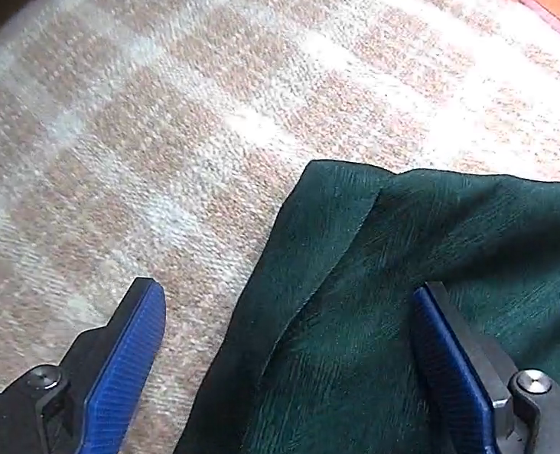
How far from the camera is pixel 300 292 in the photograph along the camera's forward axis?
116 millimetres

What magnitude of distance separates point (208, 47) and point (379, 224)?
0.263 ft

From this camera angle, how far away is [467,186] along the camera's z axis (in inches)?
4.69

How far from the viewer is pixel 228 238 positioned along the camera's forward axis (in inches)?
5.18

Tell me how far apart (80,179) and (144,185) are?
0.071 ft

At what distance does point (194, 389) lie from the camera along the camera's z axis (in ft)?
0.403

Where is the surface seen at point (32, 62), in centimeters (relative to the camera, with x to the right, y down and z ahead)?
(-9.2, -5.8, 14.8)

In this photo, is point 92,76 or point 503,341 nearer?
point 503,341

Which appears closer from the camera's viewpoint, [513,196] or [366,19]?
[513,196]

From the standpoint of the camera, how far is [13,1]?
0.464m

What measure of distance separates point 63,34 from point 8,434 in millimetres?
140

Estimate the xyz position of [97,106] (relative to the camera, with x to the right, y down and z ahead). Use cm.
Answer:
(-6.0, -3.8, 14.2)

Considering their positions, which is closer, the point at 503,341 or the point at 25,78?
the point at 503,341

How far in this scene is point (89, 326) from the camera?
0.127m

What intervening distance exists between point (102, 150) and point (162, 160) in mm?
21

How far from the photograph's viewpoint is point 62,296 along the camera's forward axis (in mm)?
129

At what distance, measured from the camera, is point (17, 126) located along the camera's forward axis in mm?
142

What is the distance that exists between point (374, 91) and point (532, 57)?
61mm

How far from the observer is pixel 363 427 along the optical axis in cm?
10.2

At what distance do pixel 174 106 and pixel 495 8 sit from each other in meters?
0.120

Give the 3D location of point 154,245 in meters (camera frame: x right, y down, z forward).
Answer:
(-0.036, 0.006, 0.132)
